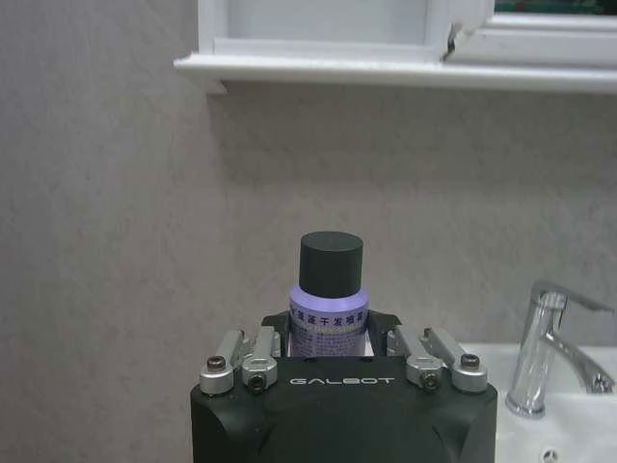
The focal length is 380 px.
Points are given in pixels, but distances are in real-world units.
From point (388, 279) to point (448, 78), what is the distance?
274 mm

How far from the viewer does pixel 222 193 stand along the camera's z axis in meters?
0.506

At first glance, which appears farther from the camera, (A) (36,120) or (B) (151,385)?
(B) (151,385)

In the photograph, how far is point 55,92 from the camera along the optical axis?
471mm

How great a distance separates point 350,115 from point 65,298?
471mm

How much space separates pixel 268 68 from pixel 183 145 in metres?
0.169

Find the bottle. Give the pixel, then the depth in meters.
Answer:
(330, 294), 0.178 meters

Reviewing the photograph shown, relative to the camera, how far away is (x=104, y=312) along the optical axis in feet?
1.775

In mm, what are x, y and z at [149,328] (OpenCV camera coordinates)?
(-234, 135, 550)

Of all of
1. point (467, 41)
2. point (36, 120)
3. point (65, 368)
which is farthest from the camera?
point (65, 368)

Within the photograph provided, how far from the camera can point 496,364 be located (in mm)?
548

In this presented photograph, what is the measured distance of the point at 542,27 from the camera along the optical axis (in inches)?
14.46

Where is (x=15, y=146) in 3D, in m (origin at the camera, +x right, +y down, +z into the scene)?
(-0.380, -0.116, 0.484)

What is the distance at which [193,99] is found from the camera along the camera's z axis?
478 mm

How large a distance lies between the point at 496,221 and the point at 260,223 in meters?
0.329

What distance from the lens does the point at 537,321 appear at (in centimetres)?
48.8

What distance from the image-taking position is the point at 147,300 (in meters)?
0.539
